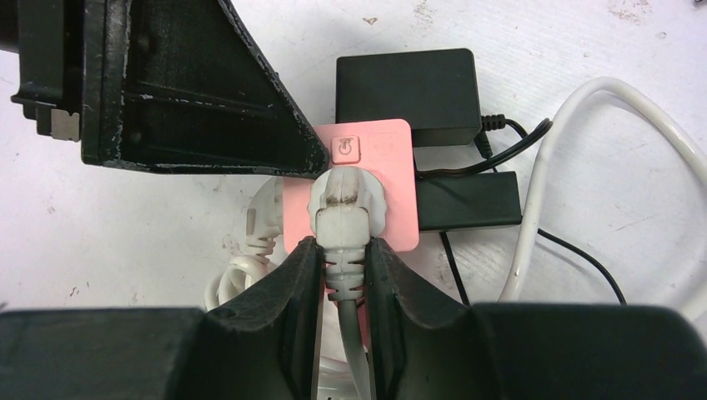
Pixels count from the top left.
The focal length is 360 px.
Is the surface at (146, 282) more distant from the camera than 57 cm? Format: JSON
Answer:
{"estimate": false}
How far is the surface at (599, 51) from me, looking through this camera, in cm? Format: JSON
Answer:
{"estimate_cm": 21.4}
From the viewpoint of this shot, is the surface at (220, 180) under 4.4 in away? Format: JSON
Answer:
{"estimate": false}
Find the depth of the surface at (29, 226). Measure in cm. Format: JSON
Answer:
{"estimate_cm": 32.9}
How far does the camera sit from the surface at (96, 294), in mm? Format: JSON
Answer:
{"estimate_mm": 289}
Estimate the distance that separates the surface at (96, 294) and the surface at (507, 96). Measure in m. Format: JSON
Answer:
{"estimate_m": 0.340}
